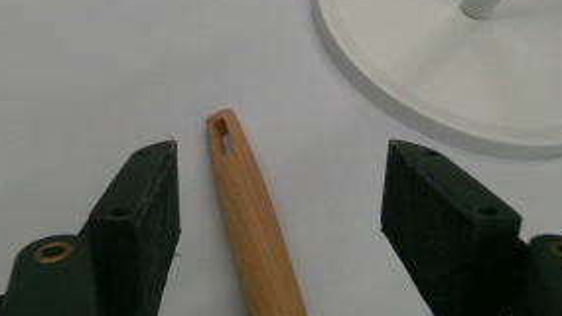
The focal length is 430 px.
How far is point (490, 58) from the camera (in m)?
0.256
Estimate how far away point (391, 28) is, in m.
0.263
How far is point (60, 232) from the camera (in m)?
0.189
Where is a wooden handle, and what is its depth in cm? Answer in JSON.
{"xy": [259, 241], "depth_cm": 17.0}
